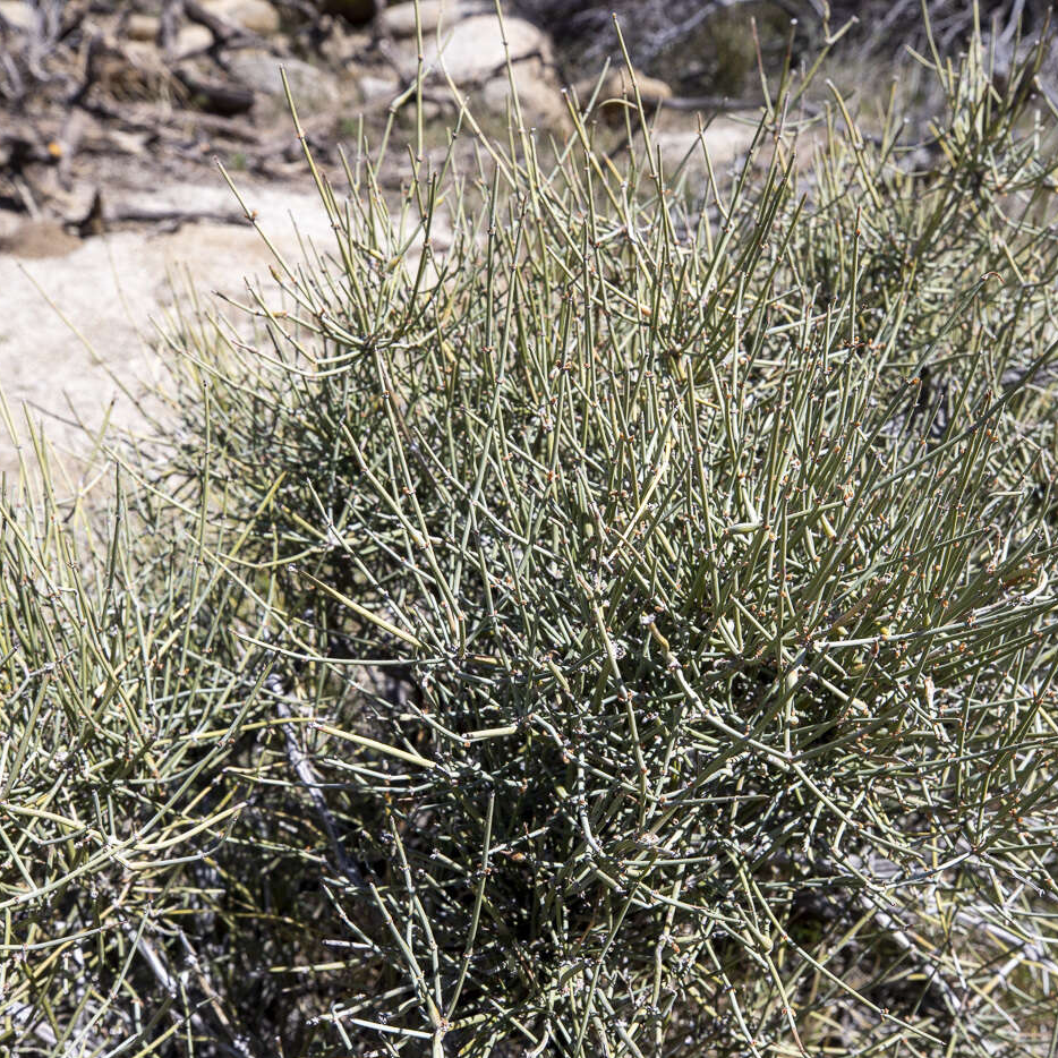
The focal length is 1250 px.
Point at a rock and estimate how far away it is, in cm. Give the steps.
Location: (491, 70)
Opposite edges: (424, 30), (569, 108)
Span in pixels = √((569 - 424)² + (108 - 30)²) = 165 px
Real span ≈ 31.6 cm
Distance from the camera = focal length × real span / span in pixels = 1250 × 31.6 / 165 = 239.4 cm
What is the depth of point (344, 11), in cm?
298.1
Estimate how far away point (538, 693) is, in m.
0.75
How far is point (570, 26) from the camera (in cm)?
271.4
